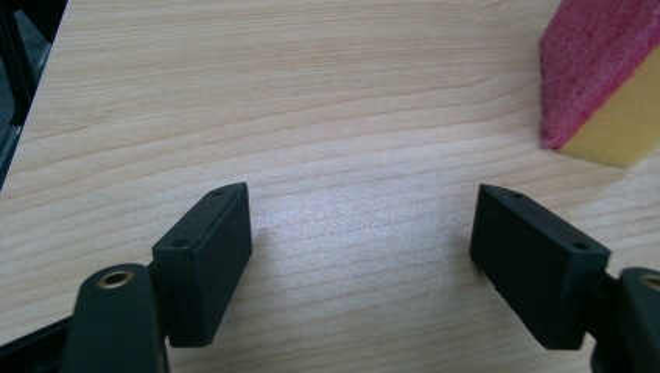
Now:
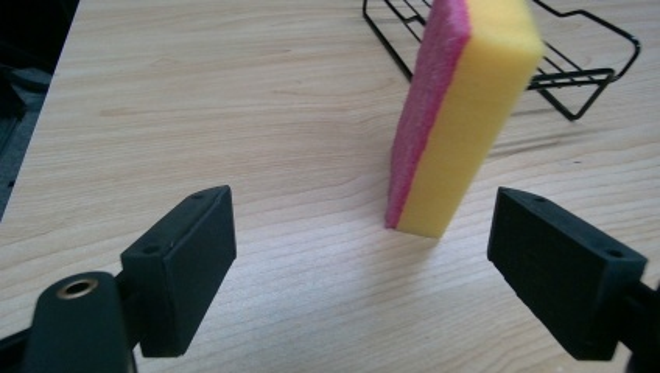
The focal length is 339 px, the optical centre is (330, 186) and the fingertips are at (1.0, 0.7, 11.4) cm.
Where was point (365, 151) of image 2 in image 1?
[499, 43]
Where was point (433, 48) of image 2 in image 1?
out of view
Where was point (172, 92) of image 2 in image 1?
out of view
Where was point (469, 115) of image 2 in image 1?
out of view
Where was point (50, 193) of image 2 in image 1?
[86, 80]
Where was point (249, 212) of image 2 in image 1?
[343, 115]
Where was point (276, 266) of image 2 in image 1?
[385, 191]
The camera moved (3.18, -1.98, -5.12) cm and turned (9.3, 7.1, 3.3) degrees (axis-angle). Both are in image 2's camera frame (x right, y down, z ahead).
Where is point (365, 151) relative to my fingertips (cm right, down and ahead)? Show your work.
Match in image 1: (499, 43)
Lens distortion: small
Without the rotation = (499, 43) rotated by (-9.3, -7.1, -3.3) degrees = (436, 102)
Parallax in x = 436 − 365 = 71 px
Pixels from centre = 436 − 330 = 106 px
Depth = (focal length × move right − pixels from centre × move ahead) / parallax = (339 × 3.18 − 106 × (-5.12)) / 71 = (1078.02 − (-542.72)) / 71 = 1620.74 / 71 = 22.8 cm
Right of the camera = (x − centre x) × depth / focal length = (365 − 330) × 22.8 / 339 = 2.4 cm
Down from the camera = (y − centre y) × depth / focal length = (151 − 186) × 22.8 / 339 = -2.4 cm
Offset = (right, down, depth) − fingertips = (2.4, -2.4, 22.8) − (1.0, 0.7, 11.4) = (1.4, -3.1, 11.4) cm
Would the fingertips close on that exact spot? no
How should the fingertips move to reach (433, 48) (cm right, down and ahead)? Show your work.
Match in image 1: out of view, so can't triangulate
Estimated depth ≈ 12.5 cm
Right of the camera = (x − centre x) × depth / focal length = (433 − 330) × 12.5 / 339 = 3.8 cm
Down from the camera = (y − centre y) × depth / focal length = (48 − 186) × 12.5 / 339 = -5.1 cm
Offset = (right, down, depth) − fingertips = (3.8, -5.1, 12.5) − (1.0, 0.7, 11.4) = (2.8, -5.8, 1.1) cm
Would the fingertips close on that exact spot? no
